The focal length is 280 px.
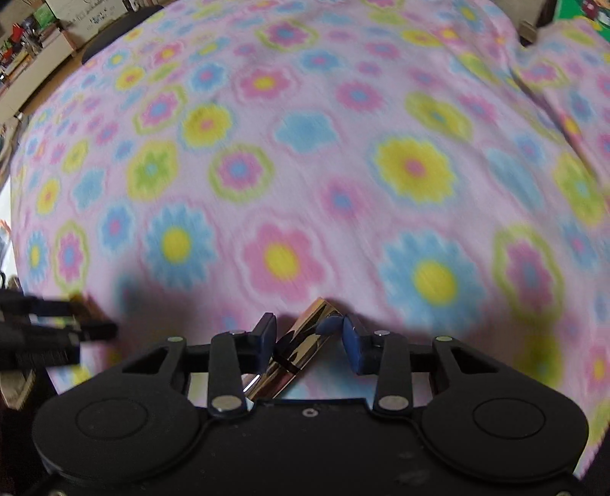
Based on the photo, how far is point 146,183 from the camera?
225 mm

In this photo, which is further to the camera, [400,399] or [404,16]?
[404,16]

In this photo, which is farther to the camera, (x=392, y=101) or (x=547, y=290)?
(x=392, y=101)

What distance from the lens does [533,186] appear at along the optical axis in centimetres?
17.9

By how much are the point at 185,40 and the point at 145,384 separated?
1.559ft

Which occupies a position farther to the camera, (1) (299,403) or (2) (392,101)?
(2) (392,101)

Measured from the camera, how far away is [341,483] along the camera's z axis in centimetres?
3.5

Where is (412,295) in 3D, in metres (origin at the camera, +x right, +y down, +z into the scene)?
(0.060, 0.026, 0.165)

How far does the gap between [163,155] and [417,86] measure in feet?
0.808

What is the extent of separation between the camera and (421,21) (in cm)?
27.9

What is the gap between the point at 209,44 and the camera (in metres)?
0.287

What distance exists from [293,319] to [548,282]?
0.616 feet

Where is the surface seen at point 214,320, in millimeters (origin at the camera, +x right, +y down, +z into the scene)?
(-66, 46, 179)

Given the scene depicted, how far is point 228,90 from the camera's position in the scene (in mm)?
248

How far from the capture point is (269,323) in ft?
0.404

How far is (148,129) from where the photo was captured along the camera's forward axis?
0.248m

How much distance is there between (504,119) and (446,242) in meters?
0.154

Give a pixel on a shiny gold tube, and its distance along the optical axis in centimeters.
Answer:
(300, 343), 13.6 centimeters
